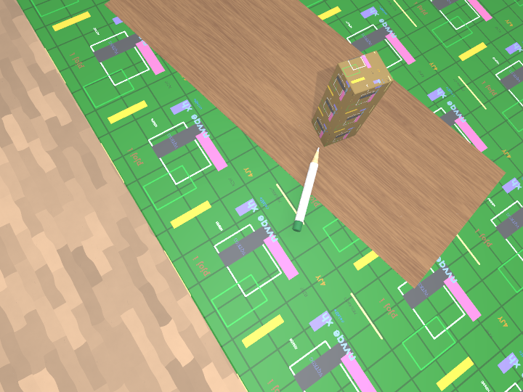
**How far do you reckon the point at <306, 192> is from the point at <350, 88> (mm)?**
Approximately 153 mm.

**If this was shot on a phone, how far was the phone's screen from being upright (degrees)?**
Approximately 72°.

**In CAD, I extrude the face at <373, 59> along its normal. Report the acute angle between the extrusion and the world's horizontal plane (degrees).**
Approximately 90°.

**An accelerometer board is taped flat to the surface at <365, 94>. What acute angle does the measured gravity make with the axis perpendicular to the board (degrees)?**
Approximately 90°.

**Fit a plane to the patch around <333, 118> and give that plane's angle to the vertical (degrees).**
Approximately 0°.

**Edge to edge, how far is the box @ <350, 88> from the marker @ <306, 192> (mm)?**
Approximately 9 mm.

